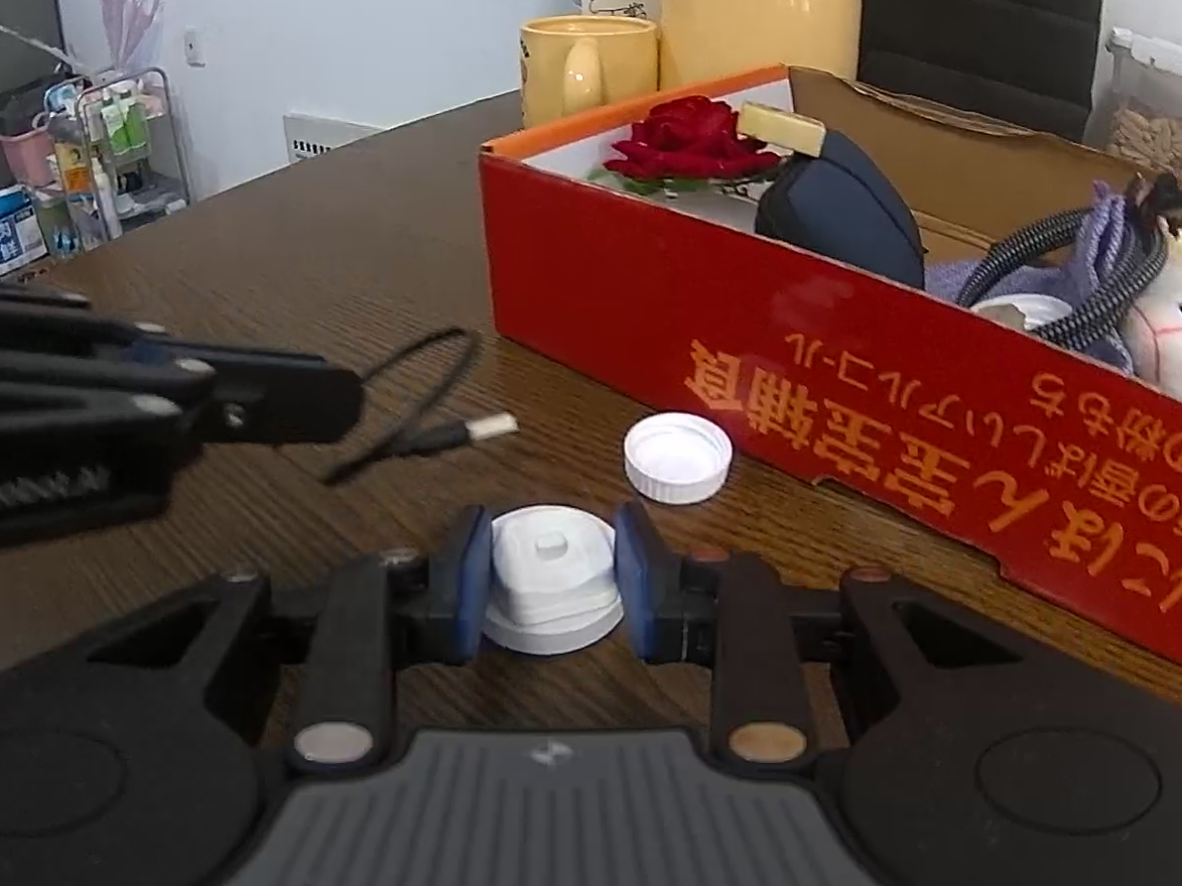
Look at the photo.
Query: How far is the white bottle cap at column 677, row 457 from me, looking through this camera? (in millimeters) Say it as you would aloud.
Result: two hundred three millimetres
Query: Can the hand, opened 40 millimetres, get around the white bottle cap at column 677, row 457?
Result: yes
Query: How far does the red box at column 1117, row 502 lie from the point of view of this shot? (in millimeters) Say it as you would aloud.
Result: one hundred thirty millimetres
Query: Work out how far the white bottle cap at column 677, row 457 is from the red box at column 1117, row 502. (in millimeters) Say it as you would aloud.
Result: one hundred nineteen millimetres
